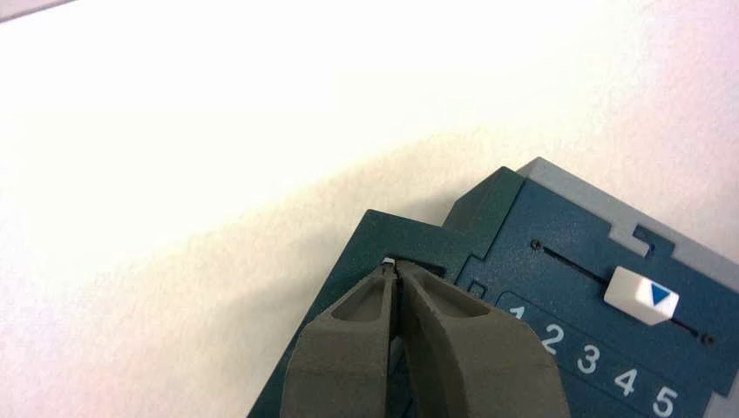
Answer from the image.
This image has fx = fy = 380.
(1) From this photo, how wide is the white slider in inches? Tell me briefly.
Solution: 0.5 in
